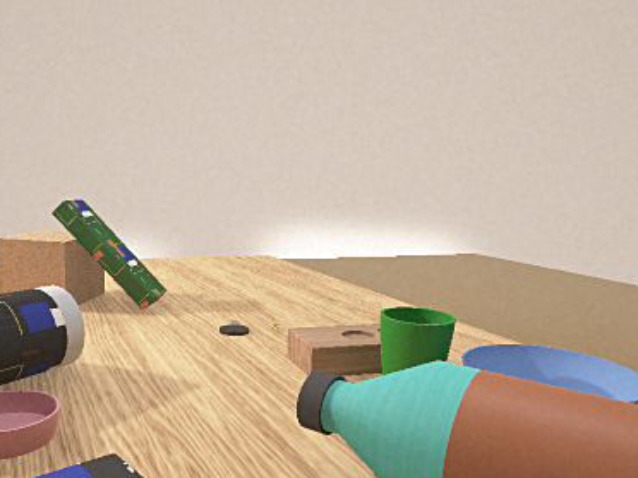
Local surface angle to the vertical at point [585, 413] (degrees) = 70
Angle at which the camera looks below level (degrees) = 6
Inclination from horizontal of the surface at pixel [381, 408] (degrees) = 59
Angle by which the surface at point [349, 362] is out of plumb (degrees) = 0
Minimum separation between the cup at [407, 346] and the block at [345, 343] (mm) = 14
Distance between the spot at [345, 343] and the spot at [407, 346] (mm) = 64
